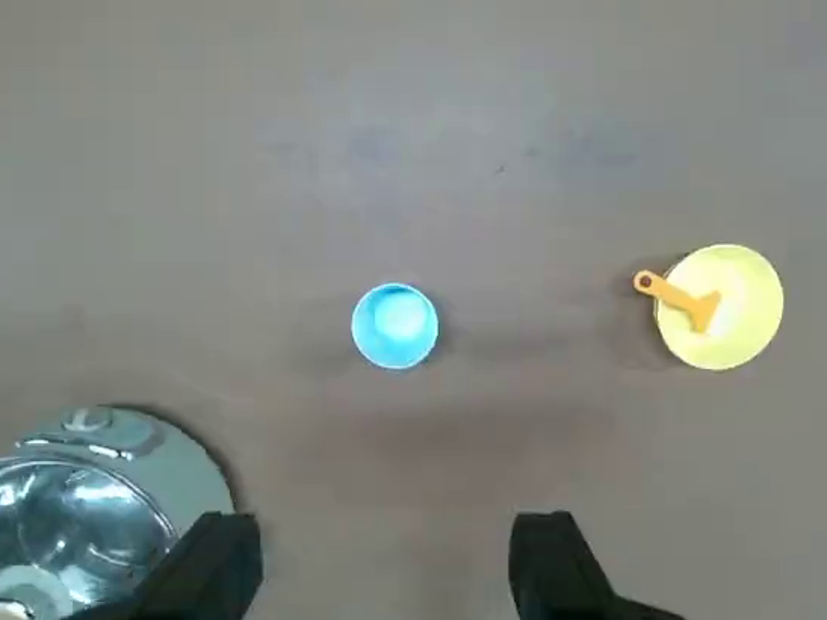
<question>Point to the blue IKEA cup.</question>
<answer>(392, 325)</answer>
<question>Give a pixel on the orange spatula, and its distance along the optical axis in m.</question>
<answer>(676, 295), 0.56 m</answer>
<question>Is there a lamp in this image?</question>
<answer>no</answer>
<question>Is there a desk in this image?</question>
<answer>yes</answer>
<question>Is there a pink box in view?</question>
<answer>no</answer>
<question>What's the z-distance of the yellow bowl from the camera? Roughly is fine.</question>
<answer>~0.59 m</answer>
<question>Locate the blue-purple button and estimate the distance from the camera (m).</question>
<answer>not in this picture</answer>
